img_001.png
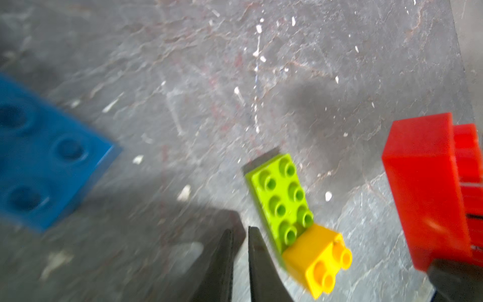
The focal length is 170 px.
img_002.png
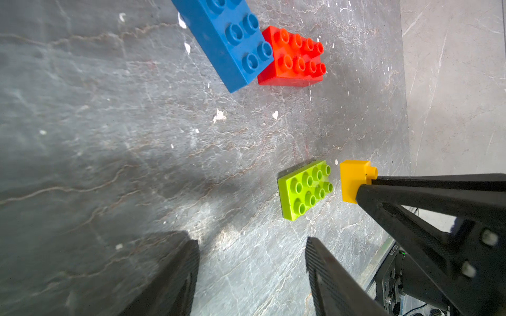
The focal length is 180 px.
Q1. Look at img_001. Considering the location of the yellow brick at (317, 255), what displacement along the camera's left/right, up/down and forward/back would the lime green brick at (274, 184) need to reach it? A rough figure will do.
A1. Right by 0.02 m, down by 0.03 m, back by 0.01 m

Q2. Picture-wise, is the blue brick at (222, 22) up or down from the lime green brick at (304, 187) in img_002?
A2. Up

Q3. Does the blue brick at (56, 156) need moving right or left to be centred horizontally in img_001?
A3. Right

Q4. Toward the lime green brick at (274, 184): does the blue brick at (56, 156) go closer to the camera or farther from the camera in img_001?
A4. Farther

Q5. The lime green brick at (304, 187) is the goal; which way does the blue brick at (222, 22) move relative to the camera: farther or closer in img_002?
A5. Farther

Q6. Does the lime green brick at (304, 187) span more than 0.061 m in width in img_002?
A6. No

